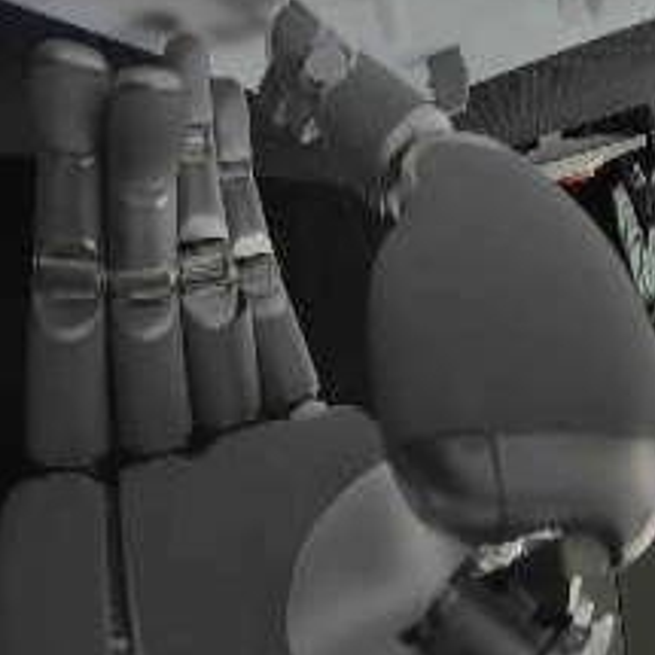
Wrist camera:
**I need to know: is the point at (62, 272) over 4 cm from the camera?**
Yes.

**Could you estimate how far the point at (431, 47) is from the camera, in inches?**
6.5 in.

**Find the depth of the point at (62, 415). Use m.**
0.078 m.

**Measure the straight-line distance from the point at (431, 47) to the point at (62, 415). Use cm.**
18.2 cm.

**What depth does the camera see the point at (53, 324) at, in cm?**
7.8 cm.

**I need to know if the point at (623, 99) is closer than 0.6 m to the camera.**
Yes.

